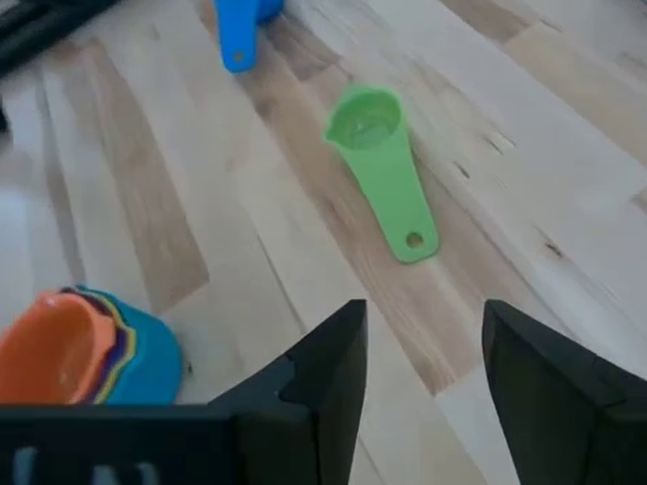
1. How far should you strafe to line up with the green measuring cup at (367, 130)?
0.023m left, approximately.
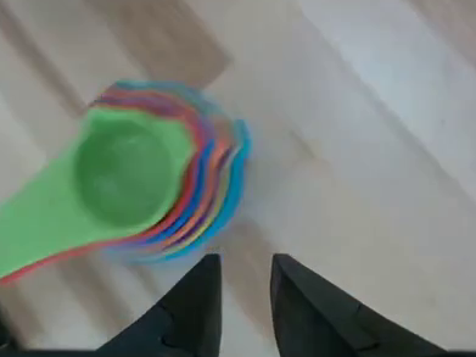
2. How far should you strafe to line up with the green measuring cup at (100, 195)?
0.060m left, approximately.
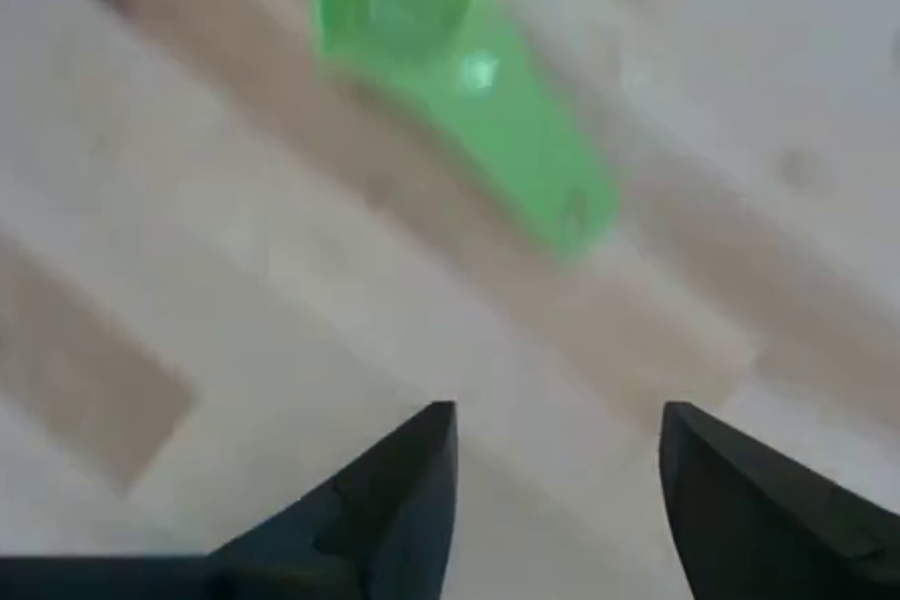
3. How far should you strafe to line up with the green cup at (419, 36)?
0.038m left, approximately.
